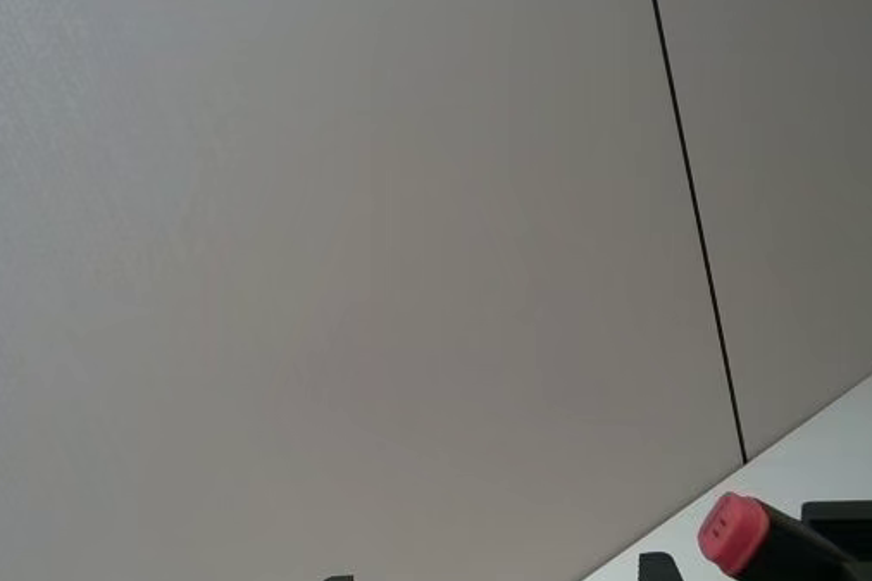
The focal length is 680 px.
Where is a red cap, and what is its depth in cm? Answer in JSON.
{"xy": [734, 528], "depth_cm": 13.5}
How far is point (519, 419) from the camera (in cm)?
40.6
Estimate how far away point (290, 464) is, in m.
0.339
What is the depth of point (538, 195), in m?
0.395
